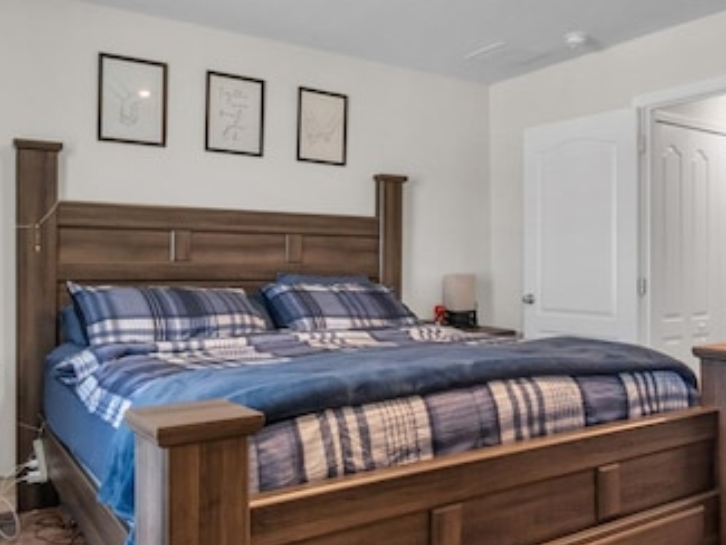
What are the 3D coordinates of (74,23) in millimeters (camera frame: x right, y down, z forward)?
(-1370, -1189, 3346)

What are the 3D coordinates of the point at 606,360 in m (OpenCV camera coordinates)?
(0.77, 0.28, 2.16)

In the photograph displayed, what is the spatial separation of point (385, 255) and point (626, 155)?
1.49m

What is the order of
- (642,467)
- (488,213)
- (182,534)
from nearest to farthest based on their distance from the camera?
(182,534) → (642,467) → (488,213)

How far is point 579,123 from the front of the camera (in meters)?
4.04

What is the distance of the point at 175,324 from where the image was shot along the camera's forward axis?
307 centimetres

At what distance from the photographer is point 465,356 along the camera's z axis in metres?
2.11

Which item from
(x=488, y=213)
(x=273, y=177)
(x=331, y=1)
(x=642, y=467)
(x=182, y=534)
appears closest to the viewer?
(x=182, y=534)

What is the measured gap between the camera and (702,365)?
2350mm

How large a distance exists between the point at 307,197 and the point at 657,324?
2092 millimetres

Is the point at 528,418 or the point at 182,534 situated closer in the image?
the point at 182,534

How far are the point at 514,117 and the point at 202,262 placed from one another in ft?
7.58

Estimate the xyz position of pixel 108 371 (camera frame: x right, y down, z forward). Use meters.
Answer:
(-0.87, 0.34, 2.41)

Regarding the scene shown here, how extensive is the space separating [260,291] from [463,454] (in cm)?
216

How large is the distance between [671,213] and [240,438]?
3.31 m

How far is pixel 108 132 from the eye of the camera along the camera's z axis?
343 cm

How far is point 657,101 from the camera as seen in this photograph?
3674mm

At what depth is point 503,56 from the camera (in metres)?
4.11

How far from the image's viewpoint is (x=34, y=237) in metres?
3.19

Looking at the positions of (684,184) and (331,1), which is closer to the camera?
(331,1)

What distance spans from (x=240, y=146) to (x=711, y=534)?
2.84 meters

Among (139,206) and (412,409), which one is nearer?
(412,409)

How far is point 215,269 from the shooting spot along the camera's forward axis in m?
3.65
